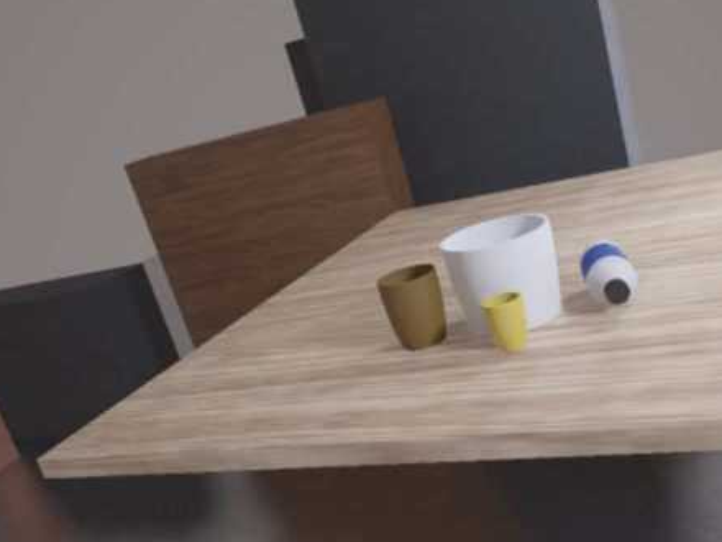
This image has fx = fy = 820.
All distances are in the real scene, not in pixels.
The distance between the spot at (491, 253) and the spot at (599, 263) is 138 millimetres.
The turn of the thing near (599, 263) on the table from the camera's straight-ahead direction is 12 degrees.
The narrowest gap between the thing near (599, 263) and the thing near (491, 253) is 33 millimetres.
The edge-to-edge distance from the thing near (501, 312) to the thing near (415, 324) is 82 millimetres.
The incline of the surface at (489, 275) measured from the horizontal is 87 degrees.
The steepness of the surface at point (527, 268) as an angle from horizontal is 87 degrees.
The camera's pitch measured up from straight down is 77 degrees.
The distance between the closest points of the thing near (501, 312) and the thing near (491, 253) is 8 millimetres.
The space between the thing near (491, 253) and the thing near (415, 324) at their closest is 14 millimetres.
